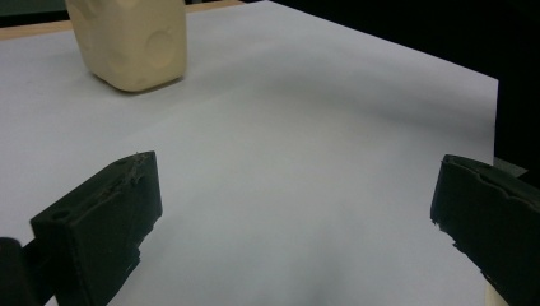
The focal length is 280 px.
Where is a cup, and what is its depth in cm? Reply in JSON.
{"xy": [130, 41], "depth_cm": 23.1}
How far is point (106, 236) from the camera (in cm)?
6.3
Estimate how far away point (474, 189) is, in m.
0.072
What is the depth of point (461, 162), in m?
0.077
